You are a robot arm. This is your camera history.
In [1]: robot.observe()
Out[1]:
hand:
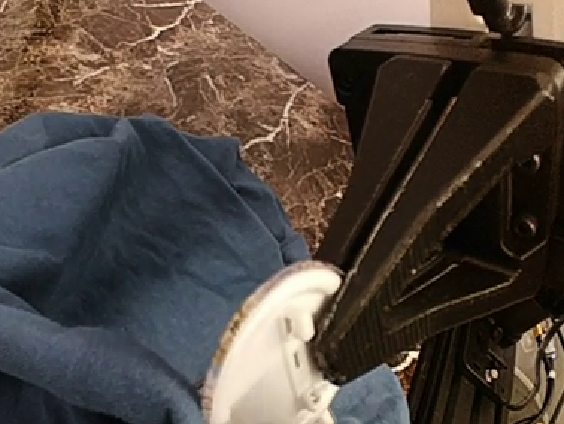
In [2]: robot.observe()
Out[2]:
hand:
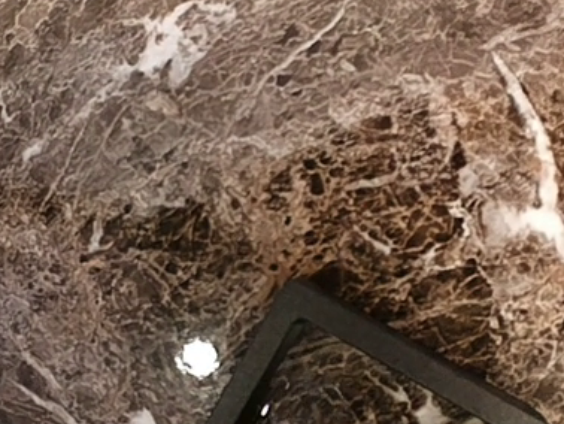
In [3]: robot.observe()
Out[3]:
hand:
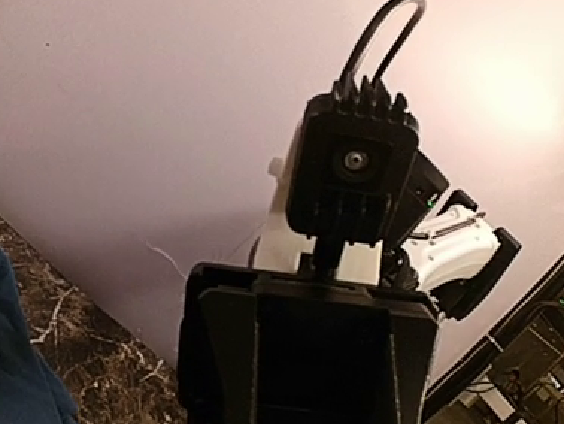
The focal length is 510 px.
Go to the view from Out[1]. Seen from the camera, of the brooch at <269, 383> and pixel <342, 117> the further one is pixel <342, 117>.
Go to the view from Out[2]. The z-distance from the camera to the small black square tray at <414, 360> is 102 mm.
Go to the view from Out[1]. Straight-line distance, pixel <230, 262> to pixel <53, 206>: 107 mm.
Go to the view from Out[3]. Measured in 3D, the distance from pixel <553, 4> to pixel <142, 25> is 619 mm.
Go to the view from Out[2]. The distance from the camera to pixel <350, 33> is 137 mm.
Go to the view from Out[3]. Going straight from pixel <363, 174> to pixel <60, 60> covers 678 mm.
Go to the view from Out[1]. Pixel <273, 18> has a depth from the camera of 624 mm.
